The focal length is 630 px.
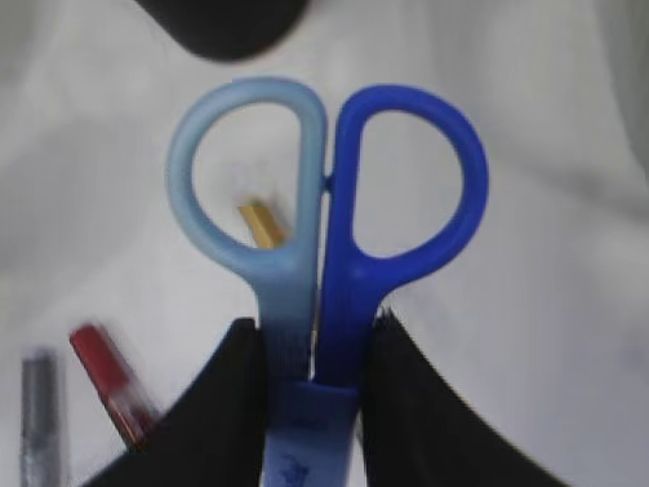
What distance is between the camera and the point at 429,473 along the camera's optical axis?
0.073 metres

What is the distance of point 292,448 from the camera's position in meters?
0.120

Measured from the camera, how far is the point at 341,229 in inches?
4.31

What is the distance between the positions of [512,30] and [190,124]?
0.205 meters

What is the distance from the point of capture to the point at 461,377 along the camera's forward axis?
263mm

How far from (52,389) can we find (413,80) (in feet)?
0.708

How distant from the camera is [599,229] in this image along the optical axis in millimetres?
256

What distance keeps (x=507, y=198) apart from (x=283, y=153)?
10.0cm

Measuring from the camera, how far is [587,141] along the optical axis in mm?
259

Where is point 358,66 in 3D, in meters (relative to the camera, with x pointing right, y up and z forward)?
(0.015, 0.080, 0.282)

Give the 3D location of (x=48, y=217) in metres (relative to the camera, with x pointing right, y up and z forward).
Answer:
(-0.135, 0.013, 0.309)

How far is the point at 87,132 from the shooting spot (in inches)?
12.17

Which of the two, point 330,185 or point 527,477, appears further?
point 330,185

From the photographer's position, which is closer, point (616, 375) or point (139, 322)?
point (616, 375)

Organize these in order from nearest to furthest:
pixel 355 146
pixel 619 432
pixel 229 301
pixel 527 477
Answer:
pixel 527 477 → pixel 355 146 → pixel 619 432 → pixel 229 301

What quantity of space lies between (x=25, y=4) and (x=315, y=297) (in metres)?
0.293

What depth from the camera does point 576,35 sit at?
10.35 inches

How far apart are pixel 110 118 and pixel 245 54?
0.246ft

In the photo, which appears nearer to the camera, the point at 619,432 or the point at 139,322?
the point at 619,432

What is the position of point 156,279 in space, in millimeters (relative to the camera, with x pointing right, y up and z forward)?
(-78, -17, 294)

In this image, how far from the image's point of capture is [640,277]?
25.2 centimetres

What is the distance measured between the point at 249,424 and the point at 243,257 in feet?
0.096

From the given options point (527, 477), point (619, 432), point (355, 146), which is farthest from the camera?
point (619, 432)
